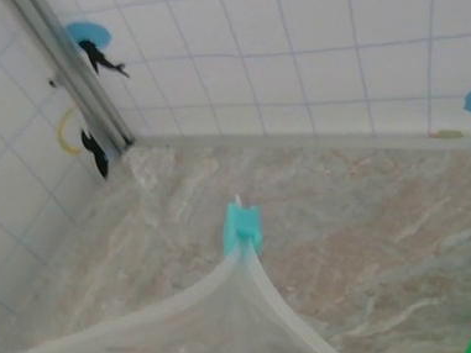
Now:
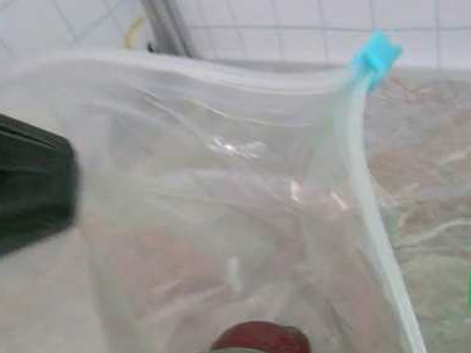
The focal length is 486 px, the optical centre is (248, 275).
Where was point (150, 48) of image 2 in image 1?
[83, 136]
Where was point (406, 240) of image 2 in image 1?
[378, 327]
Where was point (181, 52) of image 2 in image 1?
[115, 134]
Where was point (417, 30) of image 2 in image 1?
[348, 102]
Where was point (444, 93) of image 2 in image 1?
[384, 163]
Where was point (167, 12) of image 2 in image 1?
[96, 99]
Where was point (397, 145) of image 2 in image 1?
[350, 223]
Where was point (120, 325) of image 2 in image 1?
out of view
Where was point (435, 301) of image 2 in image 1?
out of view
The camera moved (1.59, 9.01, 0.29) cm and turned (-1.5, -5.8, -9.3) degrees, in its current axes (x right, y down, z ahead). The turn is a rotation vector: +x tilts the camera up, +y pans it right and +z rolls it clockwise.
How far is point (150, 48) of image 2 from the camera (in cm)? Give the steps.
Same point in image 1: (83, 136)
Lens distortion: small
Corrected for the turn = (83, 136) rotated by (1.5, 5.8, 9.3) degrees = (160, 105)
Parallax in y = 105 - 48 = 57 px
Pixels from centre = 105 - 275 = -170 px
Depth = (focal length * move down - pixels from centre * move ahead) / parallax = (486 * 9.01 - (-170) * 0.29) / 57 = (4378.86 - (-49.3)) / 57 = 4428.16 / 57 = 77.7 cm
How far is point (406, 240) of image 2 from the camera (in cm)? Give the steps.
Same point in image 1: (378, 327)
Lens distortion: small
Corrected for the turn = (378, 327) rotated by (1.5, 5.8, 9.3) degrees = (422, 341)
Parallax in y = 341 - 240 = 101 px
Pixels from centre = 341 - 275 = 66 px
Depth = (focal length * move down - pixels from centre * move ahead) / parallax = (486 * 9.01 - 66 * 0.29) / 101 = (4378.86 - 19.14) / 101 = 4359.72 / 101 = 43.2 cm
